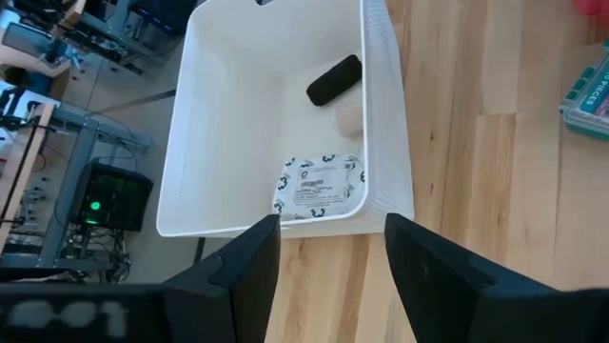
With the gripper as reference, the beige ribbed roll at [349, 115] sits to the right.
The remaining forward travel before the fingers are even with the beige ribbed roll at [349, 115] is 0.431 m.
